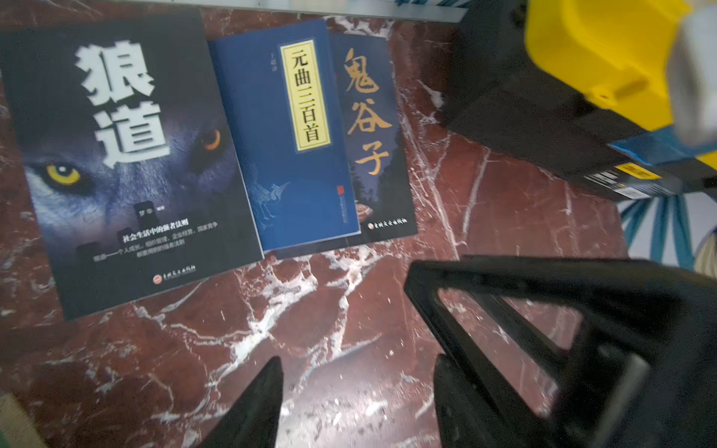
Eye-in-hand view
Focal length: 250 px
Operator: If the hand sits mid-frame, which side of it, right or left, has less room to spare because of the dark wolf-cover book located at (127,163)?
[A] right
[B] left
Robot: B
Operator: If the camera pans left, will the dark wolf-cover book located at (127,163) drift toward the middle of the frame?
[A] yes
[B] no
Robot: A
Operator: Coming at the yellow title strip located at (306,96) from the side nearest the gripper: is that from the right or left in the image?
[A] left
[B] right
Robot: B
